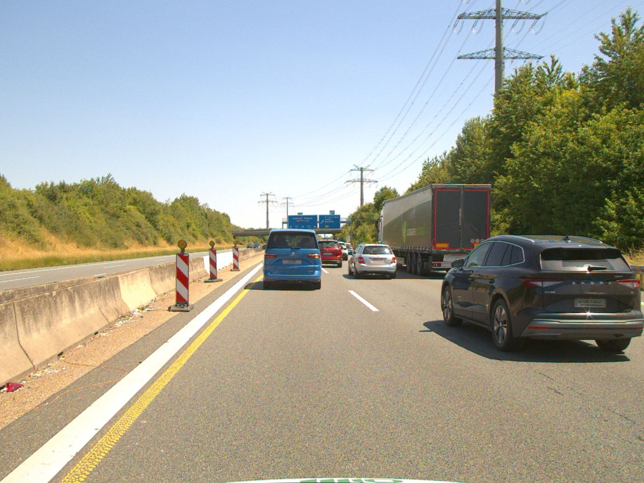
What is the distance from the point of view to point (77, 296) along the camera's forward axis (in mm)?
10058

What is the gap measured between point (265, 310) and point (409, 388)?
24.7ft

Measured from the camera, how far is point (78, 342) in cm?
931

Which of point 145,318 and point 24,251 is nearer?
point 145,318

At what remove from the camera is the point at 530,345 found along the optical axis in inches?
360

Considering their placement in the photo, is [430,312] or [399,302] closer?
[430,312]

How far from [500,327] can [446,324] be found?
260 centimetres

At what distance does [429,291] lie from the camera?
20316 mm

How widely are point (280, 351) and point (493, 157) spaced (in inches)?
1962

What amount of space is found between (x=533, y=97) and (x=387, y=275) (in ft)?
107

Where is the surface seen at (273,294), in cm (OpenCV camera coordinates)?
(-139, 144, 1854)

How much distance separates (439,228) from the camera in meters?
27.4

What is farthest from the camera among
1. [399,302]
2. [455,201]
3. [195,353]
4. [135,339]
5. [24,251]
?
[24,251]

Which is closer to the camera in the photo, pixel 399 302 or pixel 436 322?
pixel 436 322

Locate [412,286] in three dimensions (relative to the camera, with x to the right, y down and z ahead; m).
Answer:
(3.09, 1.47, 22.25)

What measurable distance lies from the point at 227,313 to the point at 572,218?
86.1 ft

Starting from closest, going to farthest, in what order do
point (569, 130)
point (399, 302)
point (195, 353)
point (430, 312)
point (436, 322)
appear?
1. point (195, 353)
2. point (436, 322)
3. point (430, 312)
4. point (399, 302)
5. point (569, 130)

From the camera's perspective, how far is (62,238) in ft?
248

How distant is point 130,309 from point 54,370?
19.3 feet

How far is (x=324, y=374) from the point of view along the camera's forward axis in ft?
24.8

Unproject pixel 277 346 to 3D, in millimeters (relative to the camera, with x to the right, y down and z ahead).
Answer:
(-646, 1451, 9408)

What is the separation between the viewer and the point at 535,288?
859 cm

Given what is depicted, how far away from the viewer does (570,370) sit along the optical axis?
25.6ft
